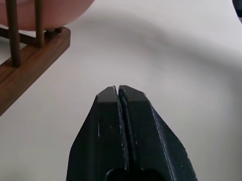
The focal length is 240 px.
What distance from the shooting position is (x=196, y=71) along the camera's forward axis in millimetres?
272

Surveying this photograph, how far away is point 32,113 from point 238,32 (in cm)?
33.6

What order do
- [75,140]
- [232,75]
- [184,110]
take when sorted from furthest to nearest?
[232,75] → [184,110] → [75,140]

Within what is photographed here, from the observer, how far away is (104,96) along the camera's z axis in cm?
8.3

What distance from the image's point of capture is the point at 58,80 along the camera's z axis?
216mm

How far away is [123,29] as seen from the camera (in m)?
0.32

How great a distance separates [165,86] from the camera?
0.788 feet

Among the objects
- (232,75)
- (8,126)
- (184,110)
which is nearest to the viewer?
(8,126)

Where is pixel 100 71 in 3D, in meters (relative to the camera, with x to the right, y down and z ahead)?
(-0.021, -0.019, 0.238)

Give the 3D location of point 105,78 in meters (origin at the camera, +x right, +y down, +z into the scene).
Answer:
(-0.015, -0.011, 0.230)

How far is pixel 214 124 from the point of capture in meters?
0.21

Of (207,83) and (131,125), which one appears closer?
(131,125)

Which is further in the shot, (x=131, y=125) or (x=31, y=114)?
(x=31, y=114)

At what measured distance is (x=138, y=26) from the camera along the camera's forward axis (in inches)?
13.21

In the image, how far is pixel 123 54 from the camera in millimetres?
271

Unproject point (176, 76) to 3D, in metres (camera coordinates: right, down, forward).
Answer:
(0.056, -0.015, 0.257)

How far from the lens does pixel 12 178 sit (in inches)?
5.45

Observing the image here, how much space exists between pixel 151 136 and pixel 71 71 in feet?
0.56

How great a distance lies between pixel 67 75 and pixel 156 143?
170 mm

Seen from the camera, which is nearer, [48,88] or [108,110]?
[108,110]

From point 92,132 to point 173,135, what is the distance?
2.3 cm

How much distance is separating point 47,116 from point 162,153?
0.436 feet
